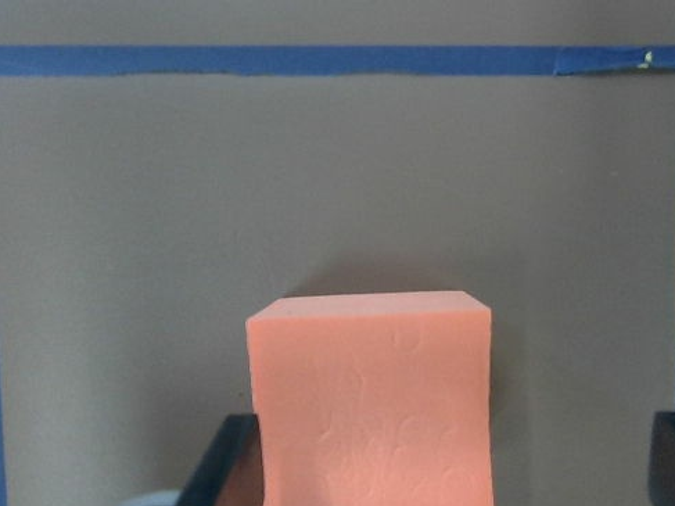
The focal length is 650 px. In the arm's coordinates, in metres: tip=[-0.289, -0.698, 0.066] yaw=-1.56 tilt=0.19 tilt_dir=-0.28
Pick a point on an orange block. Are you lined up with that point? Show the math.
Orange block: at (370, 423)
Where the gripper would land: (453, 430)
Offset right in the image ≈ -0.021 m
Offset up in the image ≈ 0.002 m
Image right, in the arm's axes = (cos(yaw), sin(yaw)) = (cos(-1.56), sin(-1.56)) = (0.011, -1.000)
Image up, in the arm's axes = (-sin(yaw), cos(yaw)) = (1.000, 0.011)
Move = offset right × image right + offset up × image up = -0.021 × (0.011, -1.000) + 0.002 × (1.000, 0.011) = (0.002, 0.021) m
New position = tip + move = (-0.289, -0.698) + (0.002, 0.021) = (-0.287, -0.677) m
Length of the move = √(0.002² + 0.021²) = 0.021 m
Lined up (within 0.02 m)? 0.021 ≥ 0.02, so no
